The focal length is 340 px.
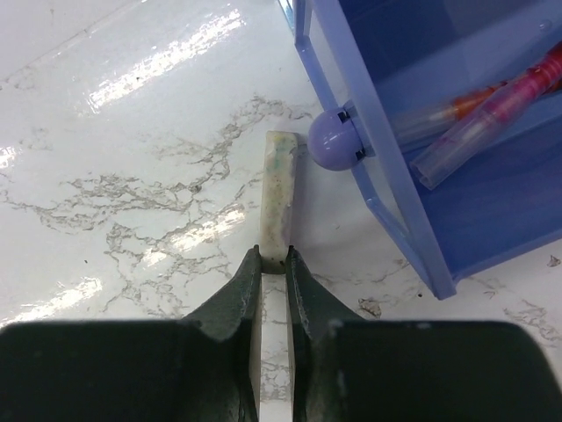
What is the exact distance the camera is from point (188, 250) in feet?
0.52

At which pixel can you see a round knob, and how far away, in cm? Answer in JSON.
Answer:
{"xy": [333, 141], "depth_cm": 10.4}

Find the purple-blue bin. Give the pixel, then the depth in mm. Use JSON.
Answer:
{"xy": [351, 53], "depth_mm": 64}

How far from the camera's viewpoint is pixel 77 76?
140mm

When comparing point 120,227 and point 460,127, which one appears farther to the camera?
point 120,227

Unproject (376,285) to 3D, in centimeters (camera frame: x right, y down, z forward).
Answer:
(4.4, 3.4, 15.6)

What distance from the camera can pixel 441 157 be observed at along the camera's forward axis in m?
0.12

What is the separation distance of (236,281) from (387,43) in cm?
10.3

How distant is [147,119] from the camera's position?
0.14m

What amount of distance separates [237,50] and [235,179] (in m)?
0.05

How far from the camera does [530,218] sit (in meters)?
0.09

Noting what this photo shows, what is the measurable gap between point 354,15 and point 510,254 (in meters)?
0.10

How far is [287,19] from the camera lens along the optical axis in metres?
0.13

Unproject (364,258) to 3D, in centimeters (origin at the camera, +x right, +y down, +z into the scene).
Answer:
(3.8, 2.1, 15.3)

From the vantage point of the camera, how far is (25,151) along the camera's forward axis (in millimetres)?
149

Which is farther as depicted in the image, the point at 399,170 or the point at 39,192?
the point at 39,192

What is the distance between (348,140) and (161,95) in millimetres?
83

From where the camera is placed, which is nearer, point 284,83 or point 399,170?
point 399,170

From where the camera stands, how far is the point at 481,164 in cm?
13.0

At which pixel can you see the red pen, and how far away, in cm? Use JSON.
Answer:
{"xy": [518, 83], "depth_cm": 11.5}
